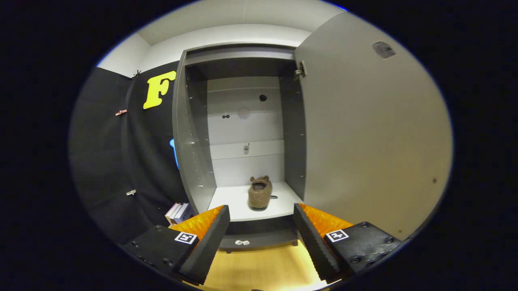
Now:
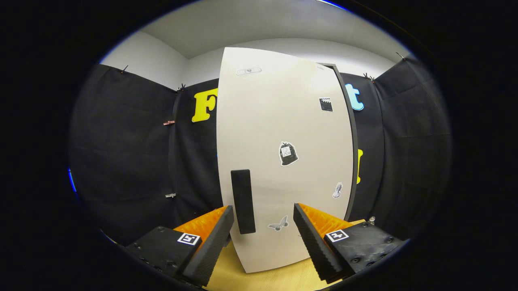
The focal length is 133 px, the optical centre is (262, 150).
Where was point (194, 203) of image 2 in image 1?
[156, 199]
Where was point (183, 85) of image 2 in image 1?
[138, 72]
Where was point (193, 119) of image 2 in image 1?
[145, 106]
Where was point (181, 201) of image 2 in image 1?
[142, 198]
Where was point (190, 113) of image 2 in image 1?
[141, 99]
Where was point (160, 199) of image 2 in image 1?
[122, 198]
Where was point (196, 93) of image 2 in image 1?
[149, 78]
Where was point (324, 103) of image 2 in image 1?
moved
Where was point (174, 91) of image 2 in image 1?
[129, 78]
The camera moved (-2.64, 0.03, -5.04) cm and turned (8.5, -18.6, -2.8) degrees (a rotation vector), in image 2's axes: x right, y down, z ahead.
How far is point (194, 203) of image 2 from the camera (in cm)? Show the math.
Same point in image 1: (156, 199)
Lens distortion: too large to triangulate
Depth by eye ≈ 93.3 cm
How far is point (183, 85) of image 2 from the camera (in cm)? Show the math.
Same point in image 1: (138, 72)
Lens distortion: too large to triangulate
Depth by eye ≈ 106.6 cm
